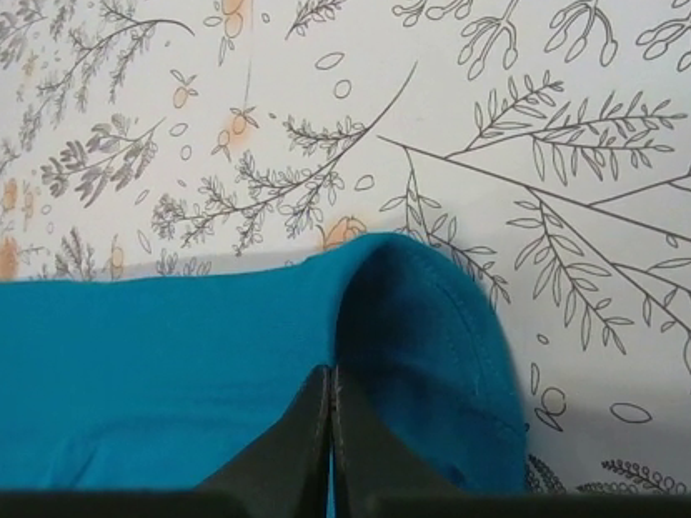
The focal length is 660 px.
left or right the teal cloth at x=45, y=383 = left
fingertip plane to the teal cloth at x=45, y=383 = 87 mm
